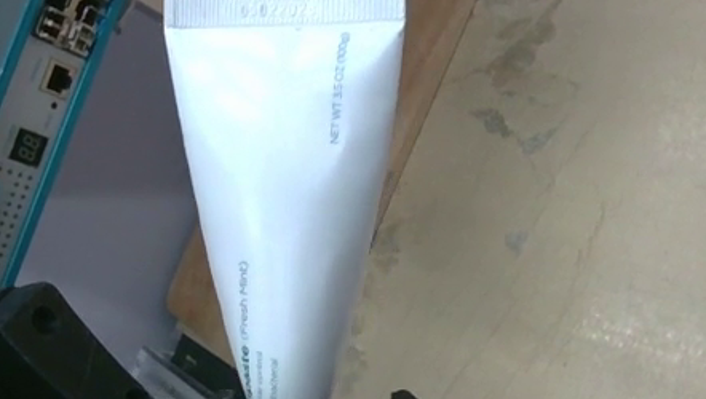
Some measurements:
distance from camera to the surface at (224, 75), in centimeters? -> 12.5 centimeters.
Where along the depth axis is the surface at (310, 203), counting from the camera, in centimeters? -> 12.0 centimeters.
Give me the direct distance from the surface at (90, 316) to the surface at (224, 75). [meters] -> 0.603 meters.
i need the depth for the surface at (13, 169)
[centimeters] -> 32.4 centimeters.
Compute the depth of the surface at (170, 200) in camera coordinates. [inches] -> 27.4 inches.
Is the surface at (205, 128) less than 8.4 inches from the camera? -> Yes.
